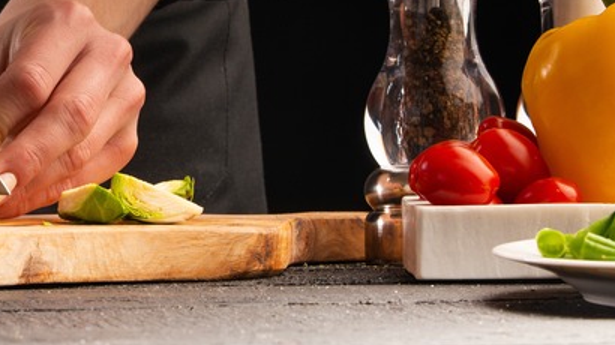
**Question:** Tell me the actual length of the brussels sprout at 152,201.
A) 78 mm
B) 45 mm
**Answer:** B

**Question:** Tell me the actual length of the red tomato at 453,176.
A) 136 mm
B) 41 mm
C) 246 mm
D) 75 mm
**Answer:** B

**Question:** Tell me if the red tomato at 453,176 would slide into a 18 mm opening without touching the sides.
A) No
B) Yes
**Answer:** A

**Question:** Quick one: depth of the pepper grinder at 426,23?
A) 1094 mm
B) 1907 mm
**Answer:** A

